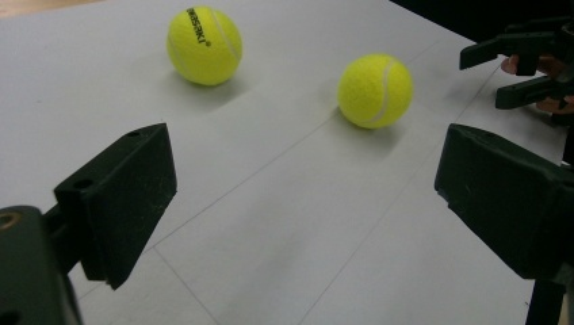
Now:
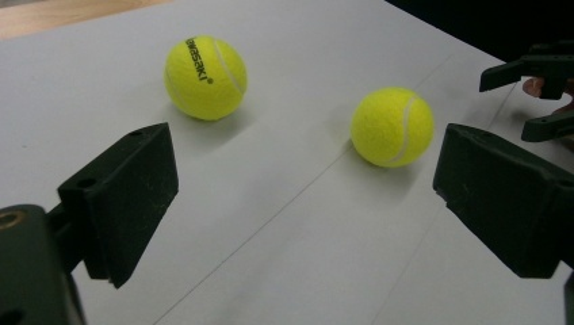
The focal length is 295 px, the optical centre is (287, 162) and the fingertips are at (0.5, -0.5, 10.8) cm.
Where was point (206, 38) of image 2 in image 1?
[205, 7]
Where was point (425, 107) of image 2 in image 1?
[404, 69]
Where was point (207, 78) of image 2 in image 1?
[205, 41]
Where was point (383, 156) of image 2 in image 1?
[366, 115]
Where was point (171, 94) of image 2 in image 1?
[173, 58]
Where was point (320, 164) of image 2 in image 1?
[309, 126]
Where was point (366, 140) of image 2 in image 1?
[350, 100]
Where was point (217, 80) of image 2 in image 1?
[214, 43]
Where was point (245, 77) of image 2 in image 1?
[240, 44]
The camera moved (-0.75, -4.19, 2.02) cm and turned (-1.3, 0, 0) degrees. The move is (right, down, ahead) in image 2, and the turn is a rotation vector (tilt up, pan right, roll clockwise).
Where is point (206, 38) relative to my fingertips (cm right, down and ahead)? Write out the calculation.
In image 1: (205, 7)
Lens distortion: small
Without the rotation = (205, 7) rotated by (1.3, 0, 0) degrees = (204, -2)
Parallax in y = -2 - 38 = -40 px
Pixels from centre = -2 - 162 = -164 px
Depth = (focal length × move down - pixels from centre × move ahead) / parallax = (295 × (-4.19) - (-164) × 2.02) / (-40) = (-1236.05 - (-331.28)) / (-40) = -904.77 / (-40) = 22.6 cm
Right of the camera = (x - centre x) × depth / focal length = (206 - 287) × 22.6 / 295 = -6.2 cm
Down from the camera = (y - centre y) × depth / focal length = (38 - 162) × 22.6 / 295 = -9.5 cm
From the fingertips = (right, down, depth) - fingertips = (-6.2, -9.5, 22.6) - (0.5, -0.5, 10.8) = (-6.7, -9.0, 11.8) cm
If I closed now, would that point be between the fingertips? no
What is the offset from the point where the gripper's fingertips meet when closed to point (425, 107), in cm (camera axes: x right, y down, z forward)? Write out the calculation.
In image 1: (404, 69)
Lens distortion: small
Without the rotation = (404, 69) rotated by (1.3, 0, 0) degrees = (405, 62)
Parallax in y = 62 - 107 = -45 px
Pixels from centre = 62 - 162 = -100 px
Depth = (focal length × move down - pixels from centre × move ahead) / parallax = (295 × (-4.19) - (-100) × 2.02) / (-45) = (-1236.05 - (-202)) / (-45) = -1034.05 / (-45) = 23.0 cm
Right of the camera = (x - centre x) × depth / focal length = (425 - 287) × 23.0 / 295 = 10.8 cm
Down from the camera = (y - centre y) × depth / focal length = (107 - 162) × 23.0 / 295 = -4.3 cm
From the fingertips = (right, down, depth) - fingertips = (10.8, -4.3, 23.0) - (0.5, -0.5, 10.8) = (10.3, -3.8, 12.2) cm
If I closed now, would that point be between the fingertips? no
